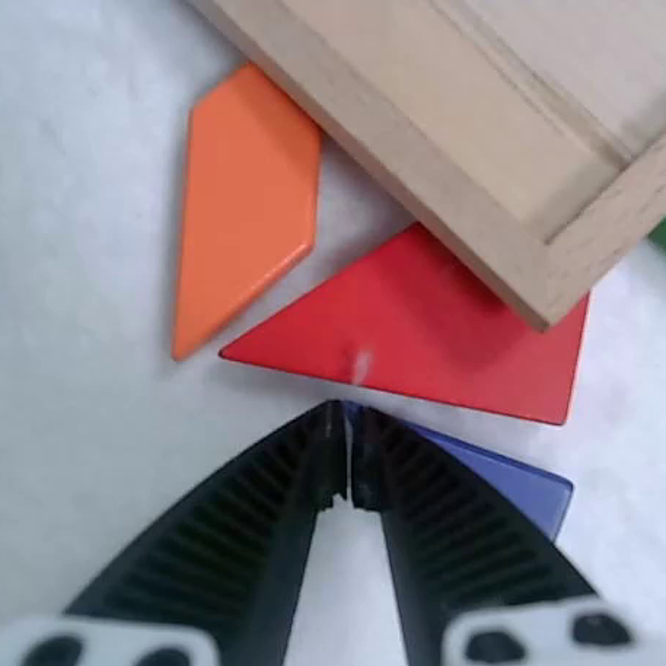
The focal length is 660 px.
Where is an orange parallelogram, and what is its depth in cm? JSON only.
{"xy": [248, 203], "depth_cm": 13.7}
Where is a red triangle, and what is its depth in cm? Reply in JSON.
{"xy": [437, 334], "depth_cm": 13.7}
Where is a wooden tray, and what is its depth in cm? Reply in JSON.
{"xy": [411, 147], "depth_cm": 12.9}
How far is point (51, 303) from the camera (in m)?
0.141
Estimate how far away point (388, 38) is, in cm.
13.4
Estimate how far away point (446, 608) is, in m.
0.082
